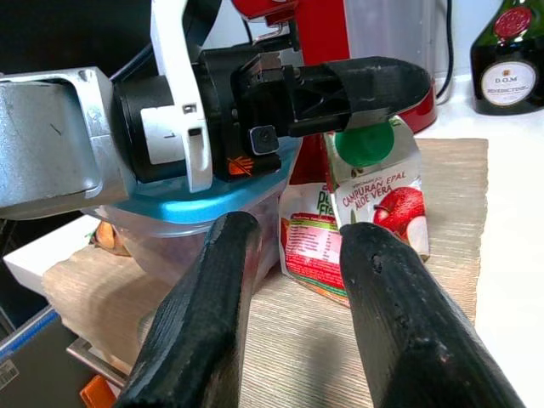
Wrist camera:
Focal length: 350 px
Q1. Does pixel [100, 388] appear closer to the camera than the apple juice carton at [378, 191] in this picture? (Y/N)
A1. N

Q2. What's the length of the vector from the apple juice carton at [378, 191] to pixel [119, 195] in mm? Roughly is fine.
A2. 135

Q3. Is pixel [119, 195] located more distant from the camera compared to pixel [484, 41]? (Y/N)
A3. N

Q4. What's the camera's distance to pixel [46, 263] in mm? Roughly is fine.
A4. 344

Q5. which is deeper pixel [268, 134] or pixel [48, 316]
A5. pixel [48, 316]

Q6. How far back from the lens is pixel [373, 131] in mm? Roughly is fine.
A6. 176

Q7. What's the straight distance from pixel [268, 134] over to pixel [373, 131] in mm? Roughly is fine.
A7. 63

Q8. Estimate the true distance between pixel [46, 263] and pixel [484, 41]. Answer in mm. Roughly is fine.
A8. 582

